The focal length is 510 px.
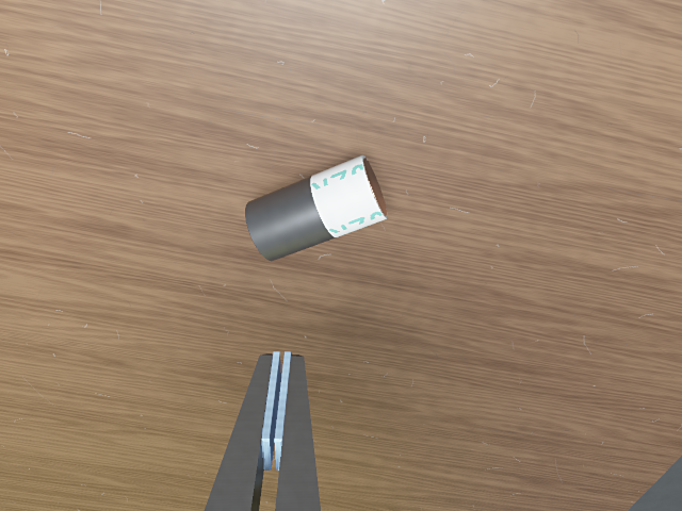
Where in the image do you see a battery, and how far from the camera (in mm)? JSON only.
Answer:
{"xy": [315, 209], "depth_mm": 186}

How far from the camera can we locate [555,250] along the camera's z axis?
0.732 feet

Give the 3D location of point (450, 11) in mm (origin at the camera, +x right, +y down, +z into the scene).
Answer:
(37, -82, 170)

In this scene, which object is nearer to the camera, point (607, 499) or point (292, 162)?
point (292, 162)

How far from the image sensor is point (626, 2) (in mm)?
168

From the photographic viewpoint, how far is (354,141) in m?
0.196

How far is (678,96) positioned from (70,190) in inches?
9.41

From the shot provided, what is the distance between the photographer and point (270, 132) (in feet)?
0.640

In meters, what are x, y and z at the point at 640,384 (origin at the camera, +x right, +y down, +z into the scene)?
(0.158, 0.068, 0.269)

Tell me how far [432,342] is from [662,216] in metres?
0.115

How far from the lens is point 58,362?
269 millimetres

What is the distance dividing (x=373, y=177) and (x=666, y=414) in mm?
222

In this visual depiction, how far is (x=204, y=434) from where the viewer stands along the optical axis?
0.988 feet

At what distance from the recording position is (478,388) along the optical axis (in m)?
0.273

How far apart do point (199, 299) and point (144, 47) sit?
115mm

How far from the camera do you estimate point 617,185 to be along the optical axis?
8.07 inches
